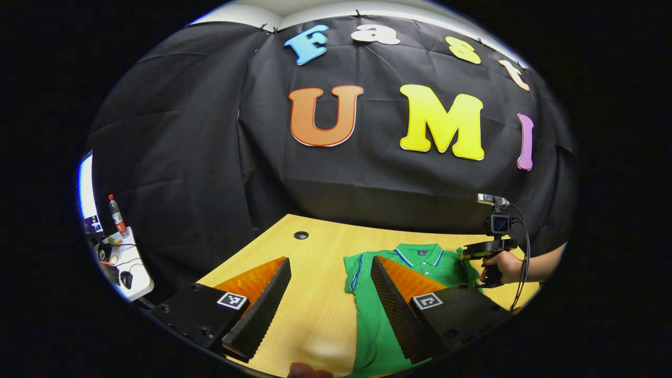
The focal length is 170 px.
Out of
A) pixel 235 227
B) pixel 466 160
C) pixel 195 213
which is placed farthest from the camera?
pixel 235 227

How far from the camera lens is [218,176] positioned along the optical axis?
0.587m

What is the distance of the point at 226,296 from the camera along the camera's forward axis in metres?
0.061

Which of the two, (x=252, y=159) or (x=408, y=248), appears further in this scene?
(x=252, y=159)

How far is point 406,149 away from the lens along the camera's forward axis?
511 mm

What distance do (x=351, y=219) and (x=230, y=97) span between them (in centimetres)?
81.1

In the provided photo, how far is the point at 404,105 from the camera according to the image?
475 millimetres

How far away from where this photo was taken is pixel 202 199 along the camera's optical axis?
54.2 cm

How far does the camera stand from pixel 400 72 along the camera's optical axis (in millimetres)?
441

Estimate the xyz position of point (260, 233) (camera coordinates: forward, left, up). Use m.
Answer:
(0.774, 0.379, -0.242)

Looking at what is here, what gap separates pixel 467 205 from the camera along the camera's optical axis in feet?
1.593

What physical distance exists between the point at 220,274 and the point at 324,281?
27.3 cm

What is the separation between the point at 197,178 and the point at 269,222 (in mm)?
412

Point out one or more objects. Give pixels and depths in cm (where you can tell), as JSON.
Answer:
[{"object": "white stand", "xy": [125, 263]}, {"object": "shirt", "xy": [375, 314], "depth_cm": 24.4}, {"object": "bottle", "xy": [115, 213]}]

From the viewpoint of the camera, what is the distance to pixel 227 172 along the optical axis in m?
0.619

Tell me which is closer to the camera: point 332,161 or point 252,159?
point 332,161

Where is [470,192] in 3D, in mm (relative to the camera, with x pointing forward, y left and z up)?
(467, -493, -1)

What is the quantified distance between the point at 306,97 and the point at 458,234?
2.881ft
